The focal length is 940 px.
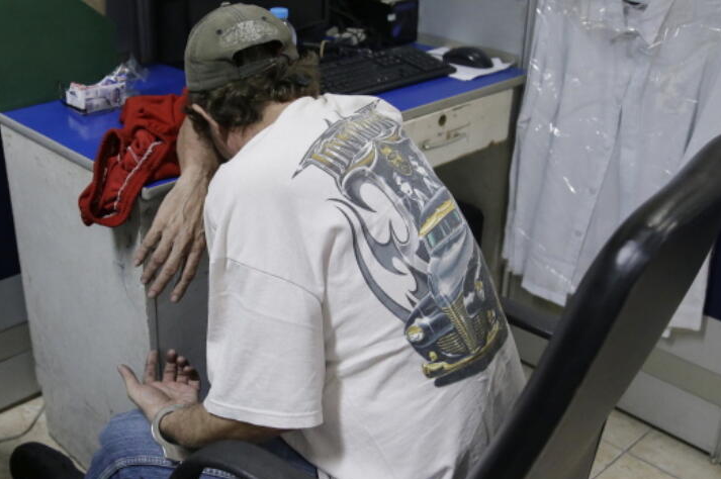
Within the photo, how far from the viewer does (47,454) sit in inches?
78.4

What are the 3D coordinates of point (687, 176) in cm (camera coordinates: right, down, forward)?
(31, -6, 92)

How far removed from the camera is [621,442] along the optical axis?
2.36 meters

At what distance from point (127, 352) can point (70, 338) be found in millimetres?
244

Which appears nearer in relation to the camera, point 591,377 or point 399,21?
point 591,377

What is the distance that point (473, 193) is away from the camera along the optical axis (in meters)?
2.60

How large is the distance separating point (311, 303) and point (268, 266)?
0.07 metres

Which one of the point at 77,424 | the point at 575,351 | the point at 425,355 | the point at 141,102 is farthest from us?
the point at 77,424

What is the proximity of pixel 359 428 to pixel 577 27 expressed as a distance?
127 centimetres

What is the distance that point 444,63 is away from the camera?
7.52 feet

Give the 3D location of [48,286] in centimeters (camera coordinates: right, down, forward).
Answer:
(-69, 10, 201)

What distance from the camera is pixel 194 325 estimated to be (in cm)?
184

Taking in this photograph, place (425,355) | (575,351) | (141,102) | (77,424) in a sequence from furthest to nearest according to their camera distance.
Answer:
(77,424) > (141,102) > (425,355) > (575,351)

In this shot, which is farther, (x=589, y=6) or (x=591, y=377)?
(x=589, y=6)

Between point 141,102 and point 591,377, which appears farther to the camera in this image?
point 141,102

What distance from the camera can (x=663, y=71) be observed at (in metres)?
2.07

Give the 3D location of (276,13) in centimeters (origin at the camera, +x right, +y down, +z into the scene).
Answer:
(-19, -51, 217)

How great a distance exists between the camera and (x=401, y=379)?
4.00 ft

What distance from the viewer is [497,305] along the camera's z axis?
4.43 ft

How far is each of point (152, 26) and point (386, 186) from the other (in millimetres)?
1278

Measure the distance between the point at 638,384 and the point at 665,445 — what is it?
0.16m

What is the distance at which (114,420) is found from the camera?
1.62m

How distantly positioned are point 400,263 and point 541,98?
1.20 metres
